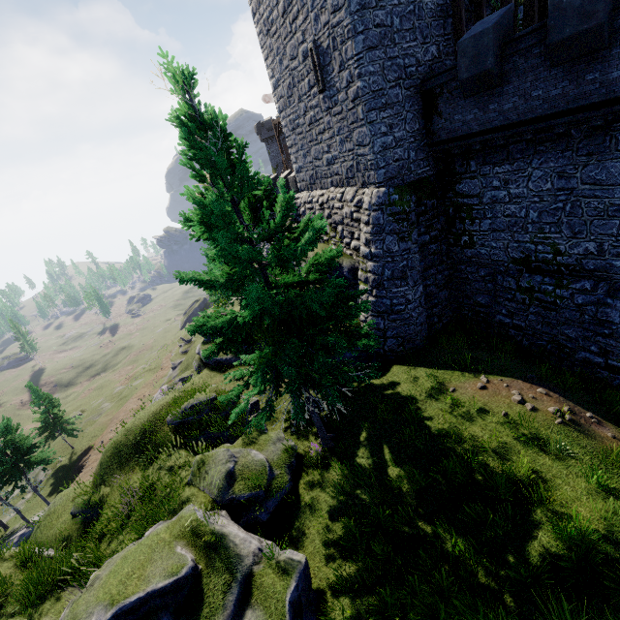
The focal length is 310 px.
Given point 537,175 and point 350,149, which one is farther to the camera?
point 350,149

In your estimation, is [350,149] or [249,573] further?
[350,149]

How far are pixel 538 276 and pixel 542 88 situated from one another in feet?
22.8

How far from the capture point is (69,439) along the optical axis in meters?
47.4

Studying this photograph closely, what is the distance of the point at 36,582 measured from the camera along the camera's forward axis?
32.3 ft

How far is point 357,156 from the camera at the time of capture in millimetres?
15031

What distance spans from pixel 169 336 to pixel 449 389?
78.5 meters

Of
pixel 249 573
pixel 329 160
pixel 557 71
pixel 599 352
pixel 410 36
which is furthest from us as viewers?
pixel 329 160

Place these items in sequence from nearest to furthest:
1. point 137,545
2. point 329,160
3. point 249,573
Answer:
point 249,573 → point 137,545 → point 329,160

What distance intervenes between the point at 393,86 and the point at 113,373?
258ft

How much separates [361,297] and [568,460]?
32.2ft

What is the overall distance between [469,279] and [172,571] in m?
16.6

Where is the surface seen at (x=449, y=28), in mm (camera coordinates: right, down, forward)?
(6124, -12312, 13562)

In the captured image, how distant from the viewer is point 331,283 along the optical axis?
7918 mm

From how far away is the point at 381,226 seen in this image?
47.2 ft

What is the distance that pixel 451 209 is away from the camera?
15656 mm

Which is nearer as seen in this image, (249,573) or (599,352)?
(249,573)

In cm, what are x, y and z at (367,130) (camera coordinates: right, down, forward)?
(255, -794, 1370)

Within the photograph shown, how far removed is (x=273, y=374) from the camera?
9906 mm

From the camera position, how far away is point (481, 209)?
1435 cm

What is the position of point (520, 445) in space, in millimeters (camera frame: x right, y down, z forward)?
(6393, 4101, 9406)

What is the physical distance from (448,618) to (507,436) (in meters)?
5.20

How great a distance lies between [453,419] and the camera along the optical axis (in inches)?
432
